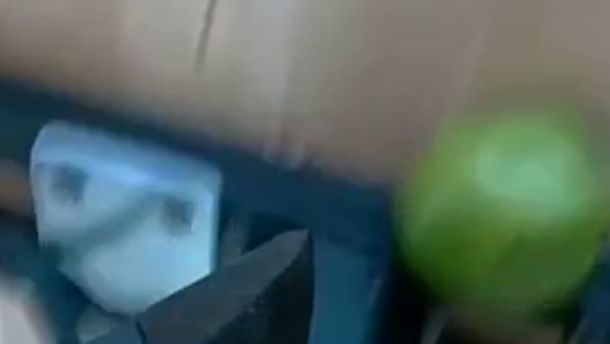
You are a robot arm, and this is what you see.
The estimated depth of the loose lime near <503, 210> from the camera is 16.3 centimeters.
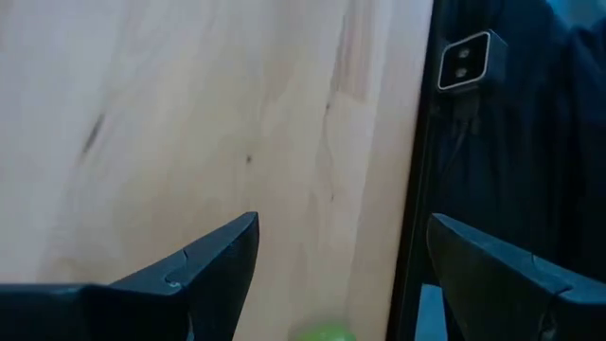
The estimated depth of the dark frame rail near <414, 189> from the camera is 27.7 centimeters.
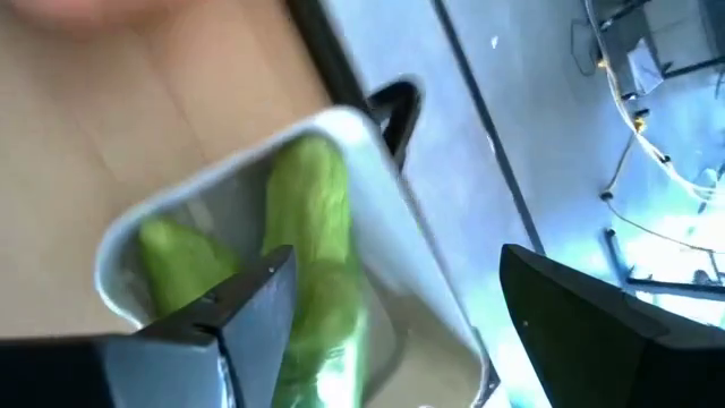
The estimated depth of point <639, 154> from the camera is 245.2 centimeters.
